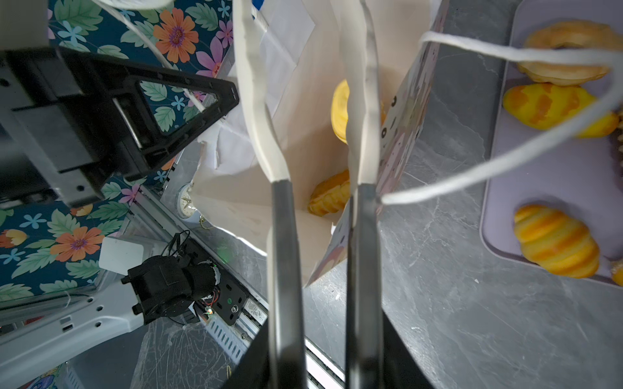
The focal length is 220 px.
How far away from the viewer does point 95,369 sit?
530 mm

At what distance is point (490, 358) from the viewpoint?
30.5 centimetres

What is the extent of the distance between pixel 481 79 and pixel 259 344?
447 mm

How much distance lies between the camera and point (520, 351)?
0.296m

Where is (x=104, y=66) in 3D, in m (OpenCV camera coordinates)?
(-0.117, -0.060, 0.114)

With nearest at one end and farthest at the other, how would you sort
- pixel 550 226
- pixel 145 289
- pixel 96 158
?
pixel 96 158 < pixel 550 226 < pixel 145 289

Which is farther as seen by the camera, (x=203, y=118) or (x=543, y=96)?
(x=543, y=96)

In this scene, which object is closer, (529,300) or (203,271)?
(529,300)

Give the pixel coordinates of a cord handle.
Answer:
[488, 49]

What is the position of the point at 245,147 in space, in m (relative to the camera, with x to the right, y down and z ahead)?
(-0.073, -0.034, 0.198)

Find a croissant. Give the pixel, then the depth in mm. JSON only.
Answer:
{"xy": [555, 242], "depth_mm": 257}

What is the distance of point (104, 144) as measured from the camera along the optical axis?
0.121 meters

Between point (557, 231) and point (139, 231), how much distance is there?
80.6 centimetres

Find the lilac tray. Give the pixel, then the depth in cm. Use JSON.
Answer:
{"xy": [573, 175], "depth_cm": 30.0}

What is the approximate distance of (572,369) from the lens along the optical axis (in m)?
0.278

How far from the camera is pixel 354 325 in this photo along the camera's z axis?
61 millimetres

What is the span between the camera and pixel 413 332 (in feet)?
1.110

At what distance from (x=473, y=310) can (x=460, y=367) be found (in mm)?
78

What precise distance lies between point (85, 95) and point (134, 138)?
0.028 metres

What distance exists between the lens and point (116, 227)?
571 mm
